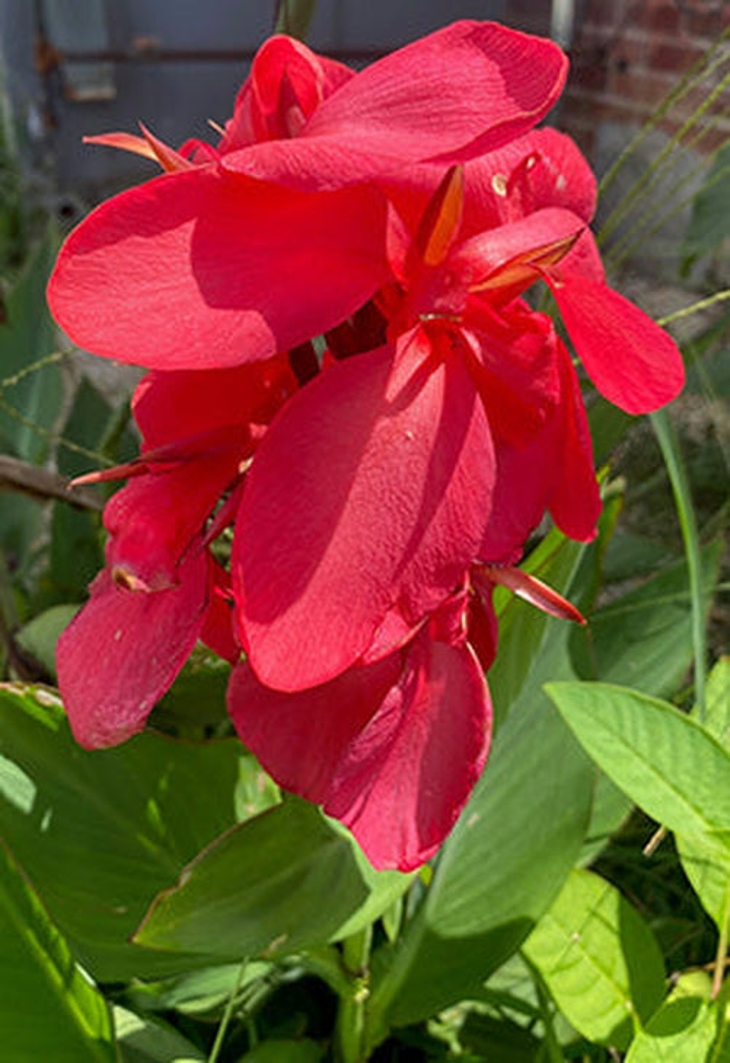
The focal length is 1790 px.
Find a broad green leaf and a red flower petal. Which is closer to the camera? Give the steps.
Broad green leaf: pixel (490, 868), depth: about 58.6 cm
Red flower petal: pixel (360, 508), depth: about 39.4 cm
Compare the depths: 39.4 < 58.6
Answer: red flower petal
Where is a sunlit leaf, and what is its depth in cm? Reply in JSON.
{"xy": [268, 890], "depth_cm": 48.9}
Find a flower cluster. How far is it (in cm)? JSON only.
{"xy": [351, 413], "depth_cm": 40.0}
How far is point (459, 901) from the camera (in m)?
0.586
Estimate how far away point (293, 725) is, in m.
0.431
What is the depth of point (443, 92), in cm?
41.2
